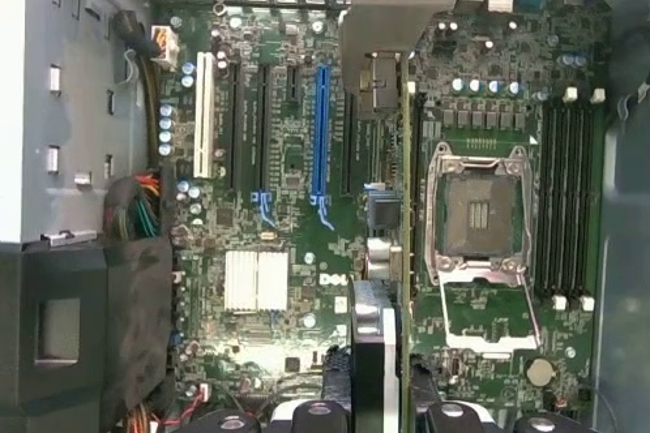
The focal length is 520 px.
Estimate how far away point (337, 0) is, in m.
0.350
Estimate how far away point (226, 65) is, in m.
0.357
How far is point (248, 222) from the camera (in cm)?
36.8
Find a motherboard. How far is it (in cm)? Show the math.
Pixel: (291, 188)
Opposite edges: (177, 189), (597, 209)
Apparent size = sqrt((597 - 177)^2 + (209 - 189)^2) = 420 px
Physical size ≈ 30.3 cm
Distance from the camera = focal length * physical size / apparent size = 520 * 30.3 / 420 = 37.5 cm
